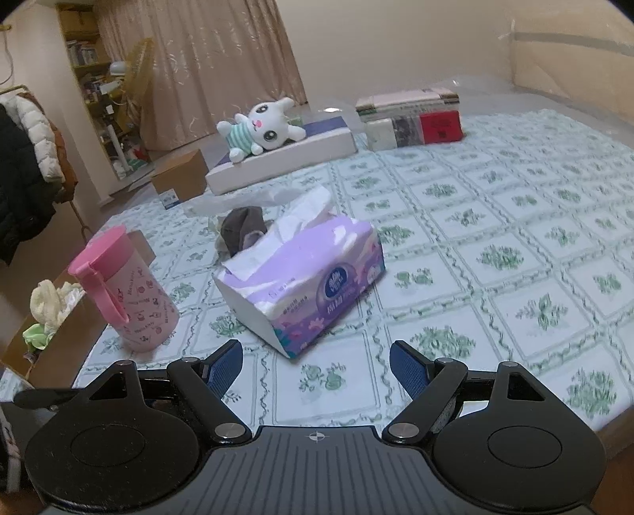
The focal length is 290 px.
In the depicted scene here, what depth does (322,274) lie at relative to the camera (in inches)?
9.49

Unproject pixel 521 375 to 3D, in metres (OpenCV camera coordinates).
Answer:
(0.063, 0.031, 0.071)

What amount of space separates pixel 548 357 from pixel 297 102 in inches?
86.36

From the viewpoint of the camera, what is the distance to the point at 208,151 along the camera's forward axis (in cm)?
125.9

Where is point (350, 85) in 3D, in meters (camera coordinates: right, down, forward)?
(0.169, -0.944, 1.267)

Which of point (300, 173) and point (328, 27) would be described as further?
point (328, 27)

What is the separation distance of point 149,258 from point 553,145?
34.67 inches

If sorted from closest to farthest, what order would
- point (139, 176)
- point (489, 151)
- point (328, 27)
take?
point (489, 151)
point (328, 27)
point (139, 176)

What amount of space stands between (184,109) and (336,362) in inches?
94.87

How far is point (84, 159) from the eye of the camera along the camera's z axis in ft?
4.558

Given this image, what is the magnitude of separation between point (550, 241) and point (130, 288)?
0.480 metres

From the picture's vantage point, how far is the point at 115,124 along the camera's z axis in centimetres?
147.2

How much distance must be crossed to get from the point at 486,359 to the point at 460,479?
0.190m

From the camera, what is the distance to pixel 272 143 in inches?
24.60

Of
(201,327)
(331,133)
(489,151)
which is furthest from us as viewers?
(331,133)

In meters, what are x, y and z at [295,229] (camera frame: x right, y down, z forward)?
(-0.019, -0.041, 0.271)

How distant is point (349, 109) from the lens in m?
1.161

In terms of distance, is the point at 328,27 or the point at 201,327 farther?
the point at 328,27

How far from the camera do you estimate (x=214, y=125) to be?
2009mm

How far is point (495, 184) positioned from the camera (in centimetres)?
37.9

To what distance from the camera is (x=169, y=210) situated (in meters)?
0.723

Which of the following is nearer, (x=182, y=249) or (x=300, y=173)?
(x=182, y=249)

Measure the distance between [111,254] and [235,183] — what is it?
446mm
